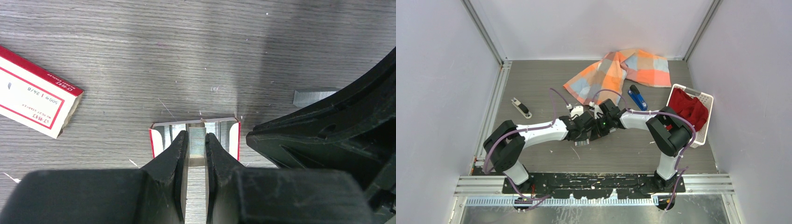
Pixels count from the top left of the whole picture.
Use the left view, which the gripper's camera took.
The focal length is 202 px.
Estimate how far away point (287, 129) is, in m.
0.121
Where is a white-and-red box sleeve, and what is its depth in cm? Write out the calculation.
Position in the image: (34, 100)
Edge pixels: (14, 120), (42, 68)
Apparent size = √((42 - 14)² + (120 - 68)²) = 59 px
Actual size ≈ 4.2 cm
Distance = focal length × actual size / apparent size = 202 × 4.2 / 59 = 14.4 cm
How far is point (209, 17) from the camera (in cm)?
13.6
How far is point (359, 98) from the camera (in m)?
0.093
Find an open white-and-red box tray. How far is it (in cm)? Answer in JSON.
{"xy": [161, 140], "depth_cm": 15.8}
